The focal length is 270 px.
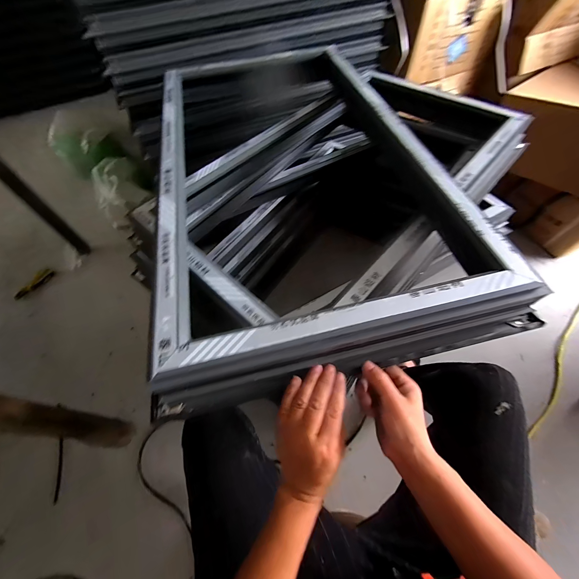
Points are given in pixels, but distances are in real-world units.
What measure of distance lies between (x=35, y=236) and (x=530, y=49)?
2.380m

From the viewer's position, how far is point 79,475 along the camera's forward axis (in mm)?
831

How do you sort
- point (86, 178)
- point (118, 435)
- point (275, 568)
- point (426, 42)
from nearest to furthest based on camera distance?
point (275, 568) < point (118, 435) < point (426, 42) < point (86, 178)

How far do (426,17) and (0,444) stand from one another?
1953 mm

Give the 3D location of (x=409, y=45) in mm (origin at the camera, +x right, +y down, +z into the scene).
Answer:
(409, -833, 924)

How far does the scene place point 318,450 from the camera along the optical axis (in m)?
0.305

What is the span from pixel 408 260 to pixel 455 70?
3.631 ft

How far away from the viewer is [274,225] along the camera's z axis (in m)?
1.001

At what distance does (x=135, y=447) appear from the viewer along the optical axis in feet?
2.841

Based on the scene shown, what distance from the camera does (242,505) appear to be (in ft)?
1.421

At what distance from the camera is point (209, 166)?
0.622 meters

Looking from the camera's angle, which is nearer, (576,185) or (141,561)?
(141,561)

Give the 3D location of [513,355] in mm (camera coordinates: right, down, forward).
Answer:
(793, 233, 956)

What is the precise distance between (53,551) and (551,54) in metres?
2.412

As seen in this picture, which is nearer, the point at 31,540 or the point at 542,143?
the point at 31,540

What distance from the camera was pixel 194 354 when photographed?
0.310m

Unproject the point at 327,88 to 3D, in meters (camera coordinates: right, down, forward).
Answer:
(0.112, -0.590, 0.793)

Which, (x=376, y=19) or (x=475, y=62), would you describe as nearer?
(x=376, y=19)

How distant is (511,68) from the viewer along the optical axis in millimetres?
1095

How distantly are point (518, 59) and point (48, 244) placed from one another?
2321mm

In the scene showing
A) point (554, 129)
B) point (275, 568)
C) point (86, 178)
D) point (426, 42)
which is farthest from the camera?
point (86, 178)

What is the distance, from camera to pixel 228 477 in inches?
18.01

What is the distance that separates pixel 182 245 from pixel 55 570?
0.984m
